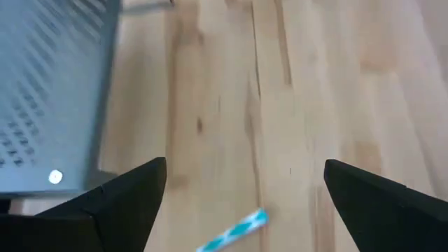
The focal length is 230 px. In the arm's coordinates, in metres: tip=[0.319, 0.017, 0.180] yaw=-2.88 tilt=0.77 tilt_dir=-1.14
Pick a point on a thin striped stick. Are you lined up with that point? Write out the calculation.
Thin striped stick: at (234, 231)
Going straight down, the gripper lands at: (260, 202)
Offset right in the picture ≈ -0.030 m
Offset up in the picture ≈ -0.030 m
Picture right, in the arm's axes = (cos(yaw), sin(yaw)) = (cos(-2.88), sin(-2.88)) = (-0.966, -0.259)
Picture up, in the arm's axes = (-sin(yaw), cos(yaw)) = (0.259, -0.966)
Move = offset right × picture right + offset up × picture up = -0.030 × (-0.966, -0.259) + (-0.030) × (0.259, -0.966) = (0.021, 0.037) m
Goal = tip + move = (0.319, 0.017) + (0.021, 0.037) = (0.340, 0.054) m
Length of the move = √(0.021² + 0.037²) = 0.043 m
Lined up (within 0.02 m)? 0.043 ≥ 0.02, so no
